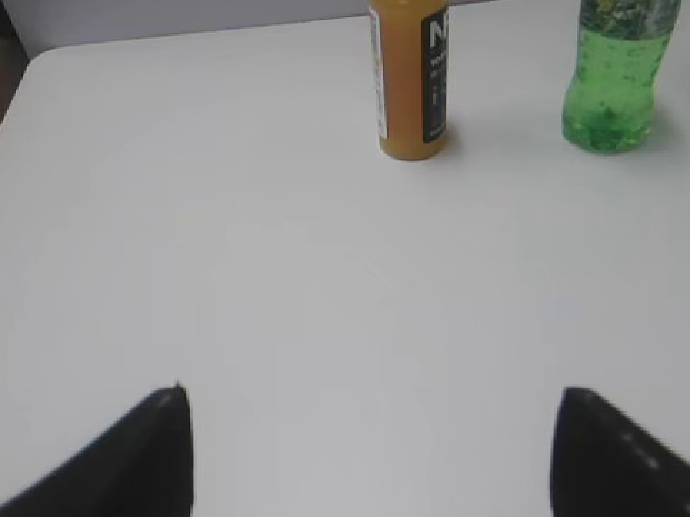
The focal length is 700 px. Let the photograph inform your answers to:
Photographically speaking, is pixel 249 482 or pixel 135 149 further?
pixel 135 149

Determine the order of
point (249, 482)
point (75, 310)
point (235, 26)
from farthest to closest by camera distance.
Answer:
point (235, 26)
point (75, 310)
point (249, 482)

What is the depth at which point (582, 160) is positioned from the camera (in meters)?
0.469

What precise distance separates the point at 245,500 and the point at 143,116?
31.9 centimetres

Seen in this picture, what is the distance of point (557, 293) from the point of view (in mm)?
394

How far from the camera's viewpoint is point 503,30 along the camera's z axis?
588mm

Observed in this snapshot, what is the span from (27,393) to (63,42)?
360 mm

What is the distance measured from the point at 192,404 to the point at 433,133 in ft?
0.778

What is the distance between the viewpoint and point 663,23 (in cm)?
39.6

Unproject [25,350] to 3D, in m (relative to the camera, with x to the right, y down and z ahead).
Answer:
(-0.174, 0.050, 0.387)

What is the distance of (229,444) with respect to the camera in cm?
34.2

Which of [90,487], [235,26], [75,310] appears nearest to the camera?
[90,487]

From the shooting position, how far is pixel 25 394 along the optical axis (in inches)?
14.47

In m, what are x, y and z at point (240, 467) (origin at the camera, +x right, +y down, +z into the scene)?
(-0.049, 0.099, 0.333)

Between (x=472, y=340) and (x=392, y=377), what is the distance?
0.161ft

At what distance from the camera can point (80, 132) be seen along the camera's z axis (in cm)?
52.0

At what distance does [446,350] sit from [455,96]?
234 millimetres

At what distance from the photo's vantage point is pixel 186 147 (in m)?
0.502

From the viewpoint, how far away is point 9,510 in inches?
3.20

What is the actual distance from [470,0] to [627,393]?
0.405 m

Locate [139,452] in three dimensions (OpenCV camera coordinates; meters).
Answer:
(-0.028, 0.026, 0.096)

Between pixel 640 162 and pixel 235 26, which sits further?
pixel 235 26

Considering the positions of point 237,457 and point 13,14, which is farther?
point 13,14
